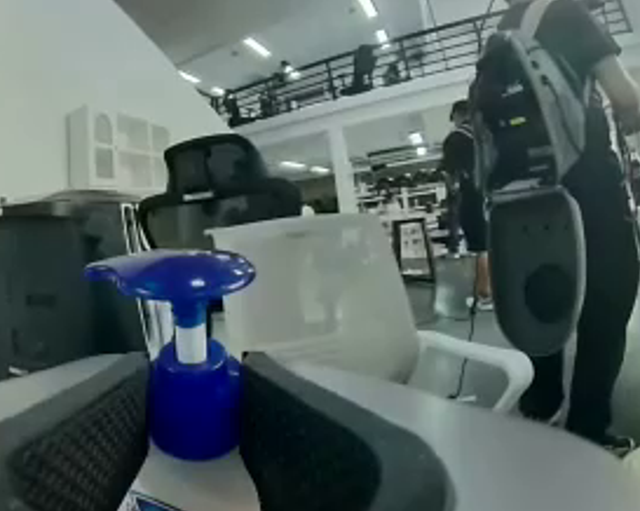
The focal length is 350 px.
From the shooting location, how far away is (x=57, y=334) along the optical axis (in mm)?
920

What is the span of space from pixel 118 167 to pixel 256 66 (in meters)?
5.501

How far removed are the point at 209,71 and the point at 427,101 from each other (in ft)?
14.414

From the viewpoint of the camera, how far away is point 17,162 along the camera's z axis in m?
1.646

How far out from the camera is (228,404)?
10.3cm

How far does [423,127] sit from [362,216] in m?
5.695

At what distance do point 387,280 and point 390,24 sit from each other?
685.2cm

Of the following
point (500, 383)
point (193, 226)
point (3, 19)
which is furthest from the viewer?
point (3, 19)

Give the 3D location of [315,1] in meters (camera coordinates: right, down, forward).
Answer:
(0.194, -4.455, 5.460)

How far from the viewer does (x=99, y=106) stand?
2.157 metres

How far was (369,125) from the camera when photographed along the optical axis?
5.699 metres

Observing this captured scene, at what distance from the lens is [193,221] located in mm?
976

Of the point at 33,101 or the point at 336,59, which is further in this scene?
the point at 336,59

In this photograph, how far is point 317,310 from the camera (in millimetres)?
879

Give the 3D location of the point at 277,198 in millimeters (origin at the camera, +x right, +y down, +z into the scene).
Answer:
(-108, -151, 943)

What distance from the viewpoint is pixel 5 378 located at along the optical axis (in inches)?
36.80

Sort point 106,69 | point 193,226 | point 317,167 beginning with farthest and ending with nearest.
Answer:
point 317,167, point 106,69, point 193,226

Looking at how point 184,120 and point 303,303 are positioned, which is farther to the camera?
point 184,120

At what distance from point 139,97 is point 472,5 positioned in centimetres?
557.1

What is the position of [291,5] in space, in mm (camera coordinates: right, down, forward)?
(-240, -4437, 5489)

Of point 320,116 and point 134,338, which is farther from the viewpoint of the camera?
point 320,116

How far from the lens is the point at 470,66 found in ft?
16.960

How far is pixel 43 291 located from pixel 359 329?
3.085 feet
